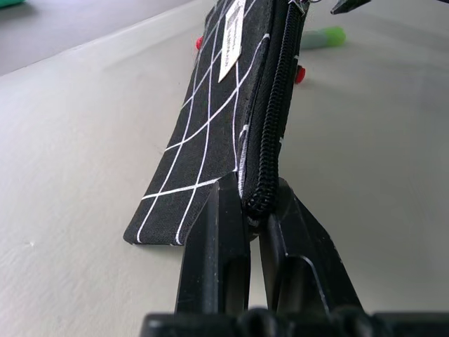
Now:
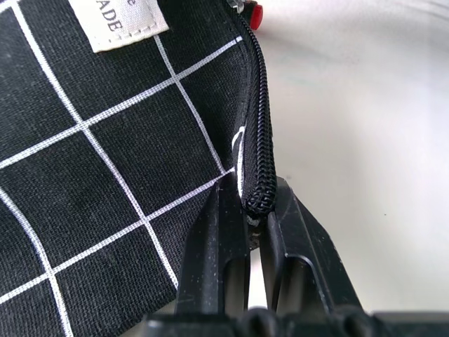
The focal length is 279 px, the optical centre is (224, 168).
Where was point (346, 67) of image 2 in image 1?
[358, 107]
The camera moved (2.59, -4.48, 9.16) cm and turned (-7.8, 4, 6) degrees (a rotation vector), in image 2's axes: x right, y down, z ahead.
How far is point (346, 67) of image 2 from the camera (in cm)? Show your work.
In image 1: (358, 107)
Lens distortion: small
With the camera's turn undone = (358, 107) rotated by (7.8, -4, -6) degrees = (331, 55)
Shift in x = 331 − 346 = -15 px
Pixels from centre = 331 − 224 = 107 px
Depth = (focal length × move right − pixels from centre × move ahead) / shift = (279 × 2.59 − 107 × 9.16) / (-15) = (722.61 − 980.12) / (-15) = -257.51 / (-15) = 17.2 cm
